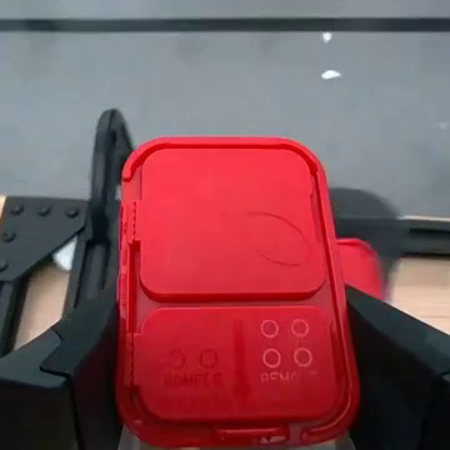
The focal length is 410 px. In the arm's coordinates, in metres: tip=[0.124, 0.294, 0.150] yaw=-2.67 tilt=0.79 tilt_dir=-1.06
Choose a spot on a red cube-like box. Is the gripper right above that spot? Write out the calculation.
Red cube-like box: pixel (231, 275)
Going straight down, the gripper lands at: (220, 299)
Offset right in the picture ≈ 0.001 m
Offset up in the picture ≈ -0.002 m
Picture right, in the arm's axes = (cos(yaw), sin(yaw)) = (cos(-2.67), sin(-2.67)) = (-0.891, -0.454)
Picture up, in the arm's axes = (-sin(yaw), cos(yaw)) = (0.454, -0.891)
Move = offset right × picture right + offset up × picture up = 0.001 × (-0.891, -0.454) + (-0.002) × (0.454, -0.891) = (-0.002, 0.001) m
Target = tip + move = (0.124, 0.294) + (-0.002, 0.001) = (0.122, 0.295) m
Length of the move = √((-0.002)² + 0.001²) = 0.002 m
Lined up (within 0.02 m)? 0.002 < 0.02, so yes
